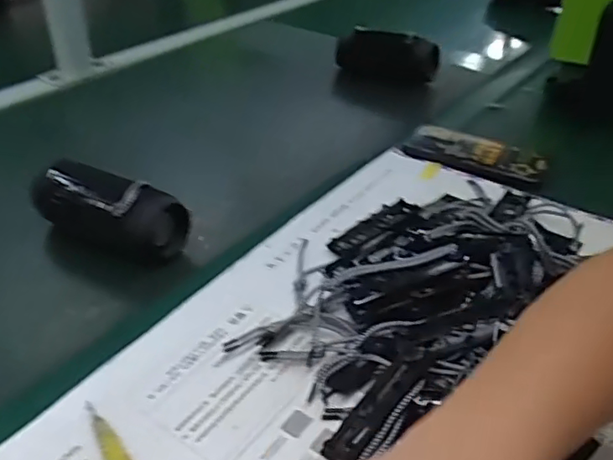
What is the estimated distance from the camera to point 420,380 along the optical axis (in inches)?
15.38

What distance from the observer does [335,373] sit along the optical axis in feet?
1.406

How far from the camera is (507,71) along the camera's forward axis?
92.0cm

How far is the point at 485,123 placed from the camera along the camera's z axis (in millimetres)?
842

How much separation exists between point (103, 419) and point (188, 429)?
0.189 feet

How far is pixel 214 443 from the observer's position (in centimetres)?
39.3

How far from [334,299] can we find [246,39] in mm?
740

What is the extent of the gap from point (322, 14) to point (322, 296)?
38.48 inches

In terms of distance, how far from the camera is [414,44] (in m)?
0.825

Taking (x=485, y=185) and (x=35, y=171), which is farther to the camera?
(x=35, y=171)

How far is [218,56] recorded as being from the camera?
0.912 m

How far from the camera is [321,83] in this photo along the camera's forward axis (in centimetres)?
90.0

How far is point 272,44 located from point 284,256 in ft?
2.216

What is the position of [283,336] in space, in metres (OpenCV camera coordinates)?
(-0.019, 0.084, 0.472)

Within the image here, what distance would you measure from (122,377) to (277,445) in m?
0.125

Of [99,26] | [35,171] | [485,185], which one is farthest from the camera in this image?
[99,26]

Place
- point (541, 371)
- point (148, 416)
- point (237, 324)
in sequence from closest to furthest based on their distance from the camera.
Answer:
1. point (541, 371)
2. point (148, 416)
3. point (237, 324)

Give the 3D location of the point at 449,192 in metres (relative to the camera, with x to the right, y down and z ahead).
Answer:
(0.149, -0.039, 0.628)

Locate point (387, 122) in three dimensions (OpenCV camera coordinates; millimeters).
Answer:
(117, -157, 869)

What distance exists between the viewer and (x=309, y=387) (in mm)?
425

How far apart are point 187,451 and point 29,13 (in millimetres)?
1230

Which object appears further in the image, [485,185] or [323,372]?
[485,185]
